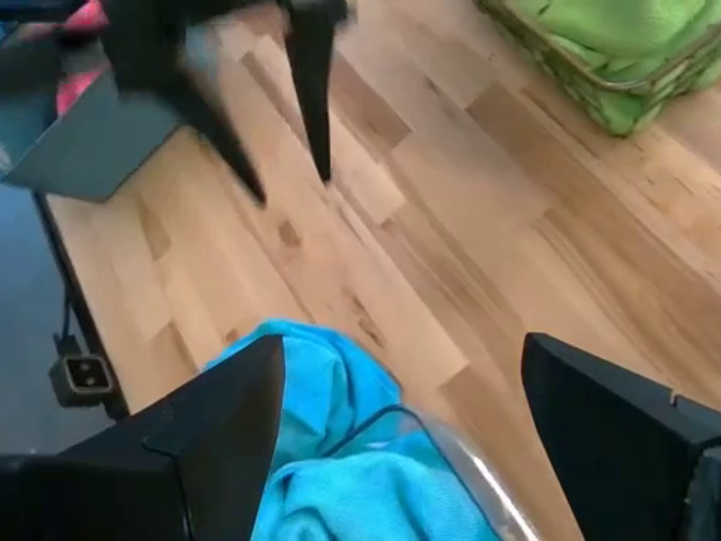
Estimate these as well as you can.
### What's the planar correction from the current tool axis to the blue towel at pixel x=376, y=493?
4 millimetres left, 155 millimetres down

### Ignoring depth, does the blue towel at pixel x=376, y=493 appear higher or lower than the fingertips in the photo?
lower

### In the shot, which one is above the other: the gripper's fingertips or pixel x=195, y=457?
the gripper's fingertips

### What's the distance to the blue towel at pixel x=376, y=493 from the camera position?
270 millimetres

